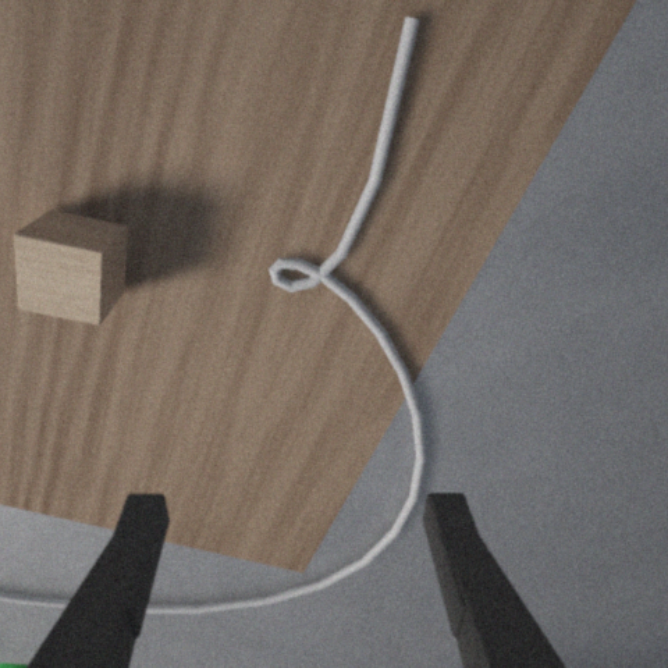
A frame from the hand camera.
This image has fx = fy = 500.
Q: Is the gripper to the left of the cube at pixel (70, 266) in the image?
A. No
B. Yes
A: A
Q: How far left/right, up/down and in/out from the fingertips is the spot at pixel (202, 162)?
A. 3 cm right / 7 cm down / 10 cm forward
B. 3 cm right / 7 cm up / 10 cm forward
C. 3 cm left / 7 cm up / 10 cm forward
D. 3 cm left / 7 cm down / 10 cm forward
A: C
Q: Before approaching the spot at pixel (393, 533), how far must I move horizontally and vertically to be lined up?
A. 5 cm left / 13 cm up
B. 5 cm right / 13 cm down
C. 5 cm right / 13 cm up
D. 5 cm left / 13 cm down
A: B
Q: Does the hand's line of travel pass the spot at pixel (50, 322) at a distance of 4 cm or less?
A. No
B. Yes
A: A
